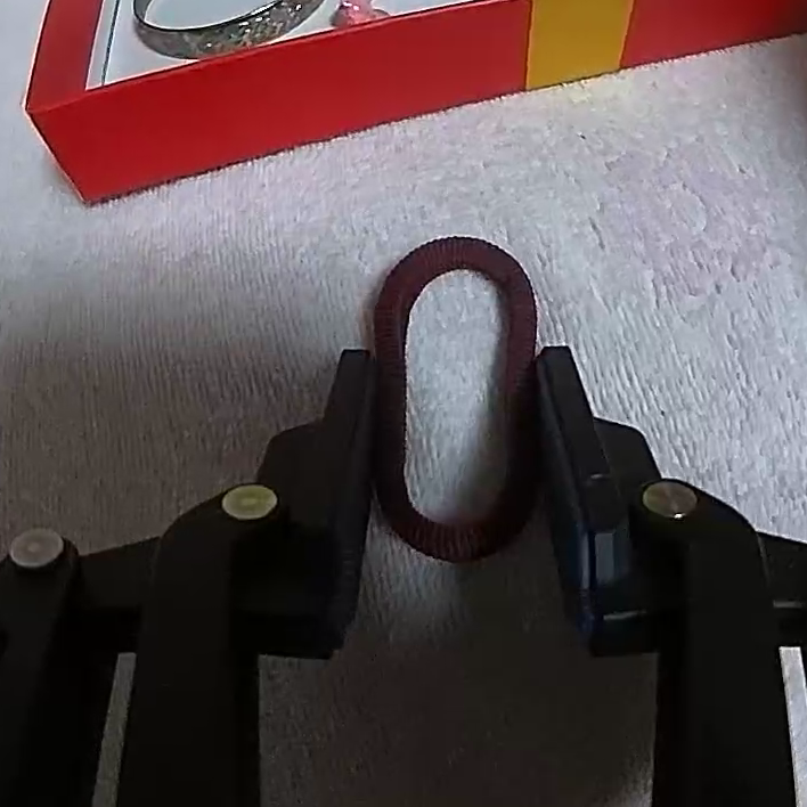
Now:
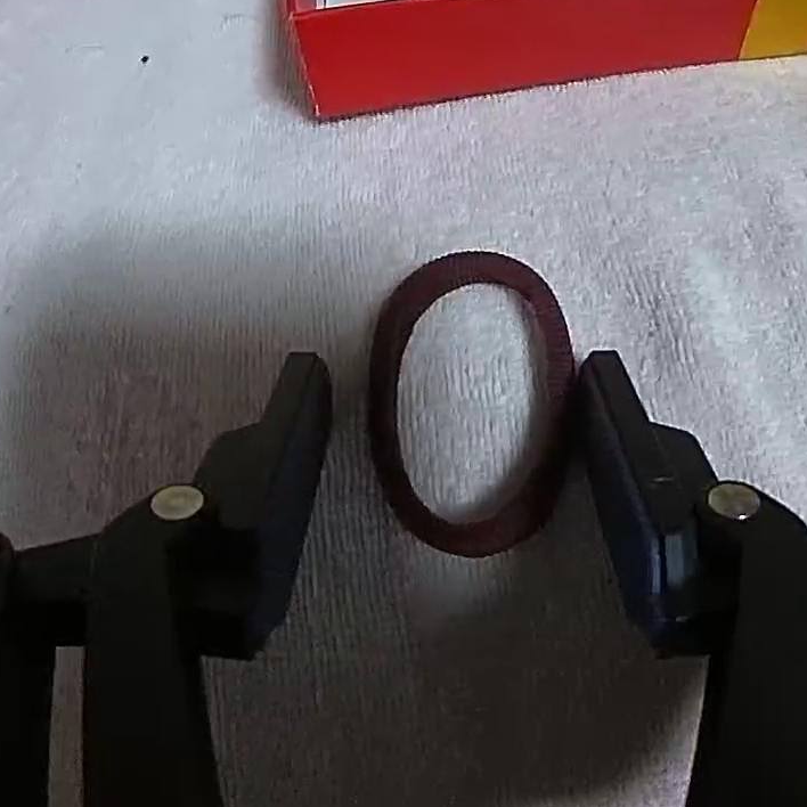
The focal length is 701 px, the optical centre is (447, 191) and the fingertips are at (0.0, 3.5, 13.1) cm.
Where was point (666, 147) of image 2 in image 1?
[428, 208]
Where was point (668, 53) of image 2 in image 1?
[441, 93]
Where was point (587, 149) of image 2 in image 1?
[342, 218]
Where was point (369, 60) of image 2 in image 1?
[118, 141]
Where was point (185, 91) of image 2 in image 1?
out of view
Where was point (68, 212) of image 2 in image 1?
out of view
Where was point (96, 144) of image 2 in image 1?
out of view
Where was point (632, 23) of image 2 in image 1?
[399, 65]
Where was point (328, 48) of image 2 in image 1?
[80, 133]
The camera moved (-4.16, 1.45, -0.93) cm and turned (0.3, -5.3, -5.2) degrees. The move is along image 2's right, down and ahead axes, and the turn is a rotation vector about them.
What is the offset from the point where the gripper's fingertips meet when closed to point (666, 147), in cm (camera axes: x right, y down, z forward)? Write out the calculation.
Match in image 1: (428, 208)
Lens distortion: small
Without the rotation = (428, 208) rotated by (-0.3, 5.3, 5.2) degrees = (491, 213)
Disparity in x = 491 − 666 = -175 px
Pixels from centre = 491 − 447 = 44 px
Depth = (focal length × move right − pixels from centre × move ahead) ÷ disparity = (701 × (-4.16) − 44 × (-0.93)) ÷ (-175) = (-2916.16 − (-40.92)) ÷ (-175) = -2875.24 ÷ (-175) = 16.4 cm
Right of the camera ≈ 5.3 cm
Down from the camera ≈ -1.1 cm
From the fingertips = (right, down, depth) − fingertips = (5.3, -1.1, 16.4) − (0.0, 3.5, 13.1) = (5.3, -4.6, 3.3) cm
Between the fingers? no
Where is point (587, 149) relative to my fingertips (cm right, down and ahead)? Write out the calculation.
Match in image 1: (342, 218)
Lens distortion: small
Without the rotation = (342, 218) rotated by (-0.3, 5.3, 5.2) degrees = (405, 215)
Disparity in x = 405 − 587 = -182 px
Pixels from centre = 405 − 447 = -42 px
Depth = (focal length × move right − pixels from centre × move ahead) ÷ disparity = (701 × (-4.16) − (-42) × (-0.93)) ÷ (-182) = (-2916.16 − 39.06) ÷ (-182) = -2955.22 ÷ (-182) = 16.2 cm
Right of the camera = (x − centre x) × depth ÷ focal length = (587 − 447) × 16.2 ÷ 701 = 3.2 cm
Down from the camera = (y − centre y) × depth ÷ focal length = (149 − 191) × 16.2 ÷ 701 = -1.0 cm
From the fingertips = (right, down, depth) − fingertips = (3.2, -1.0, 16.2) − (0.0, 3.5, 13.1) = (3.2, -4.5, 3.1) cm
Between the fingers? no
